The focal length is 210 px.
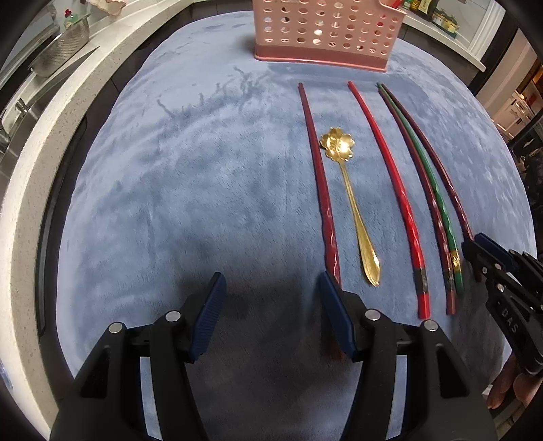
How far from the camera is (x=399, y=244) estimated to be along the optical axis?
0.428 ft

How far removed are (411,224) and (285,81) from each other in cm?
18.2

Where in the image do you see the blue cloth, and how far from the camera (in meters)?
(190, 190), 0.141 meters

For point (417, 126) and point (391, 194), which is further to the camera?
point (417, 126)

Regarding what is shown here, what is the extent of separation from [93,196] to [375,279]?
24.1 cm

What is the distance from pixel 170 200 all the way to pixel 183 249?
38 millimetres

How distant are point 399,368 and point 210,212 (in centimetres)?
17.7

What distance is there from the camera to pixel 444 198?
144mm

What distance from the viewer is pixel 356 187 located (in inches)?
5.69

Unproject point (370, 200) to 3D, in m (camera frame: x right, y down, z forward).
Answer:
(0.072, -0.014, 0.141)

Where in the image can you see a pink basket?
(326, 34)

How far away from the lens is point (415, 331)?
0.208 ft

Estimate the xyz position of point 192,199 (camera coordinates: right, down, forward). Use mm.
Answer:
(-55, -15, 139)

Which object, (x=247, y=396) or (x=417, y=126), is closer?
(x=247, y=396)

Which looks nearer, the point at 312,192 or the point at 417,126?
the point at 312,192

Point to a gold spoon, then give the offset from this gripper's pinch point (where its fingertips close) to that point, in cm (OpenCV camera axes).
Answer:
[353, 207], offset (5.8, -4.4, 0.9)

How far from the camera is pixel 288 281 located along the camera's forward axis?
123 mm

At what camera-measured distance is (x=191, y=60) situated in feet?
0.682

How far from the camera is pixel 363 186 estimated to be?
0.145 metres

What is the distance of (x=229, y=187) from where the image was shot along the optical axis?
0.142 m
